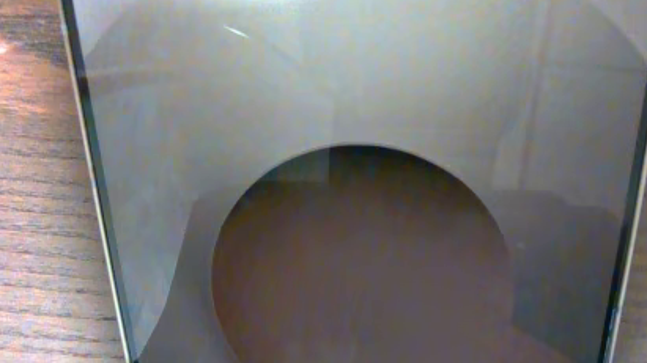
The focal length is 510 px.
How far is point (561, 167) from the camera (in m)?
0.078
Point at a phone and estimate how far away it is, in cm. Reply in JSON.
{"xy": [369, 128], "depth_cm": 7.6}
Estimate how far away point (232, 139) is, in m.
0.076
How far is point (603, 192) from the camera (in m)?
0.080
